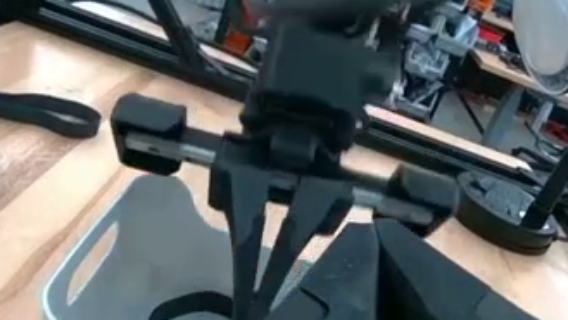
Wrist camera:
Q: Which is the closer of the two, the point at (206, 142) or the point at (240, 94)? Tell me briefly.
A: The point at (206, 142) is closest.
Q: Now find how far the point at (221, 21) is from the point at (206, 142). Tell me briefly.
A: That's roughly 241.5 centimetres.
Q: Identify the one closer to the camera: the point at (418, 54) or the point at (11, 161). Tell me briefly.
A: The point at (11, 161) is closest.
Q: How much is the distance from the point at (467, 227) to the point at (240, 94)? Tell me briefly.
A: Just about 31.0 centimetres.
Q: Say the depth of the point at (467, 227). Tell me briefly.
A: Estimated at 59.6 centimetres.
